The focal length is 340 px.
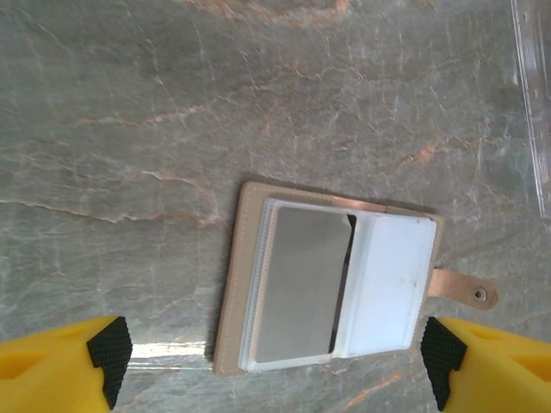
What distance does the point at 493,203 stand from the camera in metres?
0.281

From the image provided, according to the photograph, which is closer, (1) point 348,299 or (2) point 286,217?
(2) point 286,217

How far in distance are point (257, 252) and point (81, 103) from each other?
0.349 feet

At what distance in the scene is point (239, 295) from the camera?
0.590 feet

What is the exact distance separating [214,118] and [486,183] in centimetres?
23.1

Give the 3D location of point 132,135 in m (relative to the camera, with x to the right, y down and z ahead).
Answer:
(-0.062, -0.032, 0.149)

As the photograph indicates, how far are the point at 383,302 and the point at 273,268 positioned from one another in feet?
0.291

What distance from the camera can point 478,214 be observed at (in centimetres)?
27.3

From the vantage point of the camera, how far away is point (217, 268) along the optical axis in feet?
0.580

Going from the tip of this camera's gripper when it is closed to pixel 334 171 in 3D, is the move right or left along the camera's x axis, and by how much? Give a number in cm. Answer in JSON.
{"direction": "right", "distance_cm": 3.6}

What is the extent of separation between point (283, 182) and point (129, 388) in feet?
0.426

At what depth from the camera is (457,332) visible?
3.10 inches

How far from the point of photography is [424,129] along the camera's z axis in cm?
23.1

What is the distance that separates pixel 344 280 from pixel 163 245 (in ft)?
0.356

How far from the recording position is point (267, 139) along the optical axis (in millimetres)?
179

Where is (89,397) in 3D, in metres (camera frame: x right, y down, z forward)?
(-0.041, 0.043, 0.076)

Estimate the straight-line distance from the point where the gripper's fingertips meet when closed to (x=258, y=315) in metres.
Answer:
0.093

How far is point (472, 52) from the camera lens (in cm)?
24.2

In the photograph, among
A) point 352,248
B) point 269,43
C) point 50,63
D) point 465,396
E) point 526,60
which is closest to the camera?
point 465,396

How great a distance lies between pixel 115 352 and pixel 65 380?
20 millimetres

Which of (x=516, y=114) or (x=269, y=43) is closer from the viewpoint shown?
(x=269, y=43)

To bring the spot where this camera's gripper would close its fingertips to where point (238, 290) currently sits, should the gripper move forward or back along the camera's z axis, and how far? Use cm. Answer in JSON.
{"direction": "forward", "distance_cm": 8.6}

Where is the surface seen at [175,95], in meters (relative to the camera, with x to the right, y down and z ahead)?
(-0.044, -0.051, 0.155)

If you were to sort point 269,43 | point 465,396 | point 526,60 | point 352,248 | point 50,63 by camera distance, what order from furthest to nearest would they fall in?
point 526,60
point 352,248
point 269,43
point 50,63
point 465,396

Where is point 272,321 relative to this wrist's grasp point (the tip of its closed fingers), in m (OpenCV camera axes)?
(-0.001, 0.028, 0.093)

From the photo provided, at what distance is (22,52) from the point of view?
12.8 centimetres
